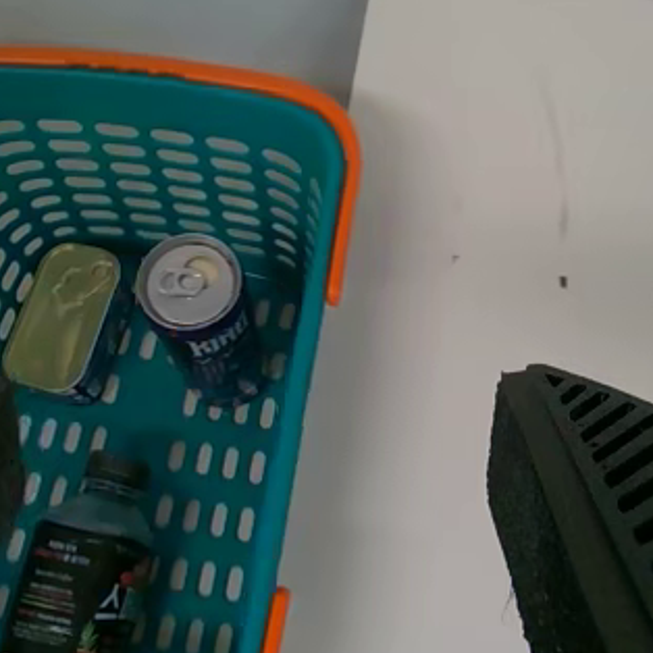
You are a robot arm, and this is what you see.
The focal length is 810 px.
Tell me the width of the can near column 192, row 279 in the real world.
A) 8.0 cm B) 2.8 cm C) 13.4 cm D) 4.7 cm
D
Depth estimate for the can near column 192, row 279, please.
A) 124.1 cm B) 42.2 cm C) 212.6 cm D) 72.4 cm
B
